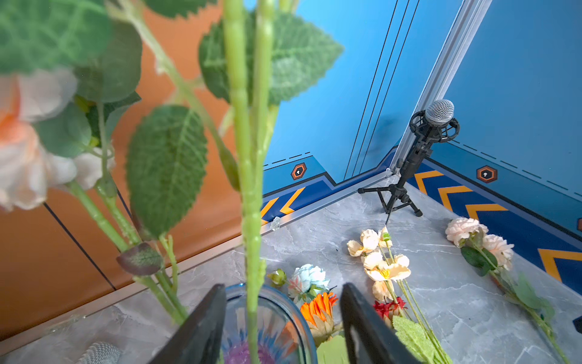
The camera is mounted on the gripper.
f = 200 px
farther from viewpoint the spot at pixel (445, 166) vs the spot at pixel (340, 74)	The spot at pixel (445, 166)
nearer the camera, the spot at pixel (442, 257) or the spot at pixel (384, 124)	The spot at pixel (442, 257)
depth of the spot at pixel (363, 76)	45.5 cm
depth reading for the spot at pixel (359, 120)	53.2 cm
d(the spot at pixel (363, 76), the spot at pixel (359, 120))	10.7 cm
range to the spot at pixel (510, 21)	46.3 cm
